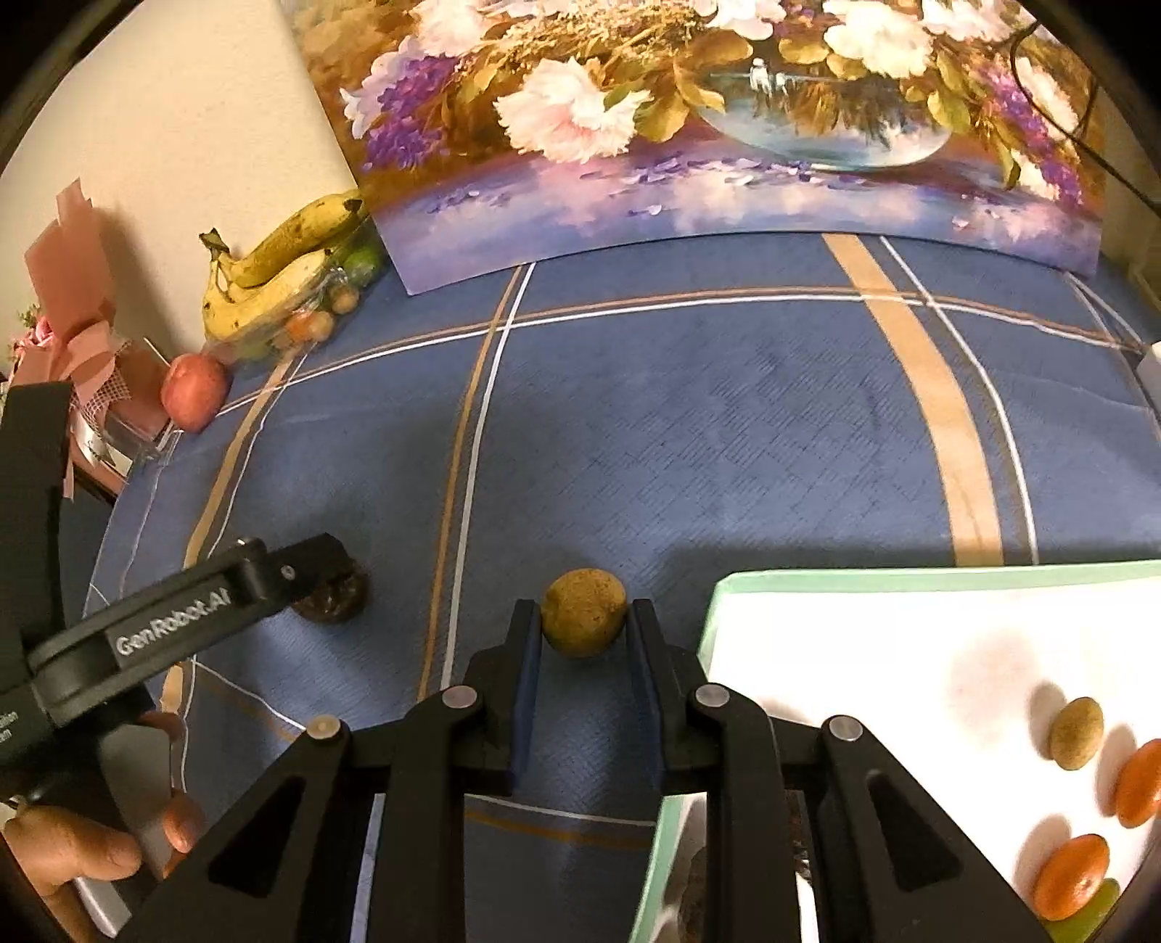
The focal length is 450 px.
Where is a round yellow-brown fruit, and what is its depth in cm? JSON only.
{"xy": [584, 613], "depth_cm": 11.0}
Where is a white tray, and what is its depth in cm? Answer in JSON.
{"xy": [871, 580], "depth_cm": 10.3}
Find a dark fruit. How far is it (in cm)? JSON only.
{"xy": [339, 602], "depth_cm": 15.7}
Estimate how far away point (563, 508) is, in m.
0.168
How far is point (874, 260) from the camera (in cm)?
18.9
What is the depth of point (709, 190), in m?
0.208
